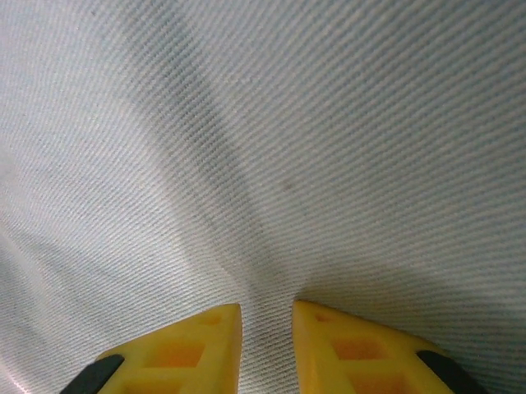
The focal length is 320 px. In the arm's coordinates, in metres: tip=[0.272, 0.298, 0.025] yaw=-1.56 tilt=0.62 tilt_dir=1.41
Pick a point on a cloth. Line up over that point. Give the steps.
Cloth: at (258, 153)
Where the gripper would land: (270, 318)
Error right in the image ~ -0.001 m
Error up in the image ~ 0.048 m
Image right, in the arm's axes = (cos(yaw), sin(yaw)) = (cos(-1.56), sin(-1.56)) = (0.011, -1.000)
Image up, in the arm's axes = (-sin(yaw), cos(yaw)) = (1.000, 0.011)
Move = error right * image right + error up * image up = -0.001 * (0.011, -1.000) + 0.048 * (1.000, 0.011) = (0.048, 0.002) m
New position = tip + move = (0.272, 0.298) + (0.048, 0.002) = (0.320, 0.300) m
Length of the move = sqrt(0.048**2 + 0.002**2) = 0.048 m
Lined up to begin with (within 0.02 m)? 0.048 >= 0.02, so no
